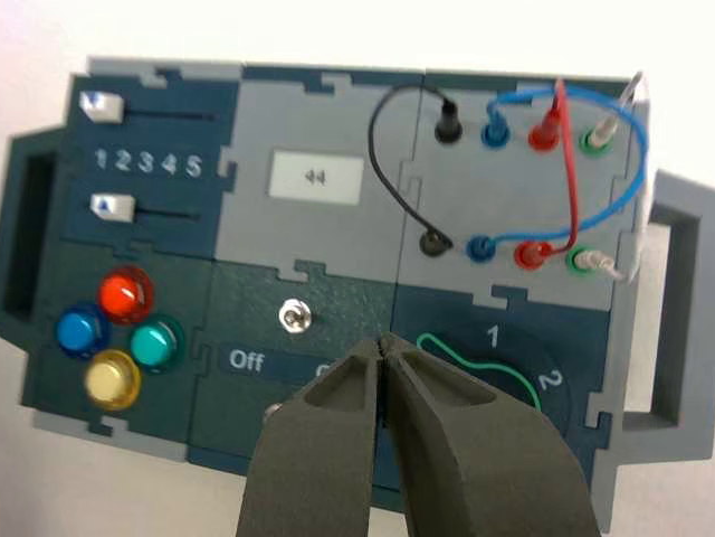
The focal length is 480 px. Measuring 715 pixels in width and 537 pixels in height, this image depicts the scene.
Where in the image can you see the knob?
(488, 377)

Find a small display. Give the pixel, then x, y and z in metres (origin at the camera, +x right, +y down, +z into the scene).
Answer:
[316, 176], at (-0.021, -0.048, 0.247)

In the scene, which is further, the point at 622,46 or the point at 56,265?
the point at 622,46

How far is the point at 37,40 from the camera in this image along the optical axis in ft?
1.268

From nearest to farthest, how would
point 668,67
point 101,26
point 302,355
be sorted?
point 302,355 → point 668,67 → point 101,26

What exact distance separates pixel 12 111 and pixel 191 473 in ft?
1.080

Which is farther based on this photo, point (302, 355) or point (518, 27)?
point (518, 27)

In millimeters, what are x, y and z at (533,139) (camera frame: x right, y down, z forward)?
(83, -61, 225)

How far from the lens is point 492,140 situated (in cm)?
22.9

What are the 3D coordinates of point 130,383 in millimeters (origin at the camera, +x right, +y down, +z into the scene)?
(-123, 62, 254)

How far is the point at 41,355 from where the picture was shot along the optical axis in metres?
0.270

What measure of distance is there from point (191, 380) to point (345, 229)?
11.5 centimetres

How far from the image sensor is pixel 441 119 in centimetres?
22.3

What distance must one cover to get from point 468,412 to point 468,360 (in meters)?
0.143

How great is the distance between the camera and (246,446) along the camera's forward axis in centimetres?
24.5

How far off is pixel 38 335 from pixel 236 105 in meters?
0.175

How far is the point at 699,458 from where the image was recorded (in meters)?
0.207

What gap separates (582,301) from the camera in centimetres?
21.9

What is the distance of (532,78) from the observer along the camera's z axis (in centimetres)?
23.0
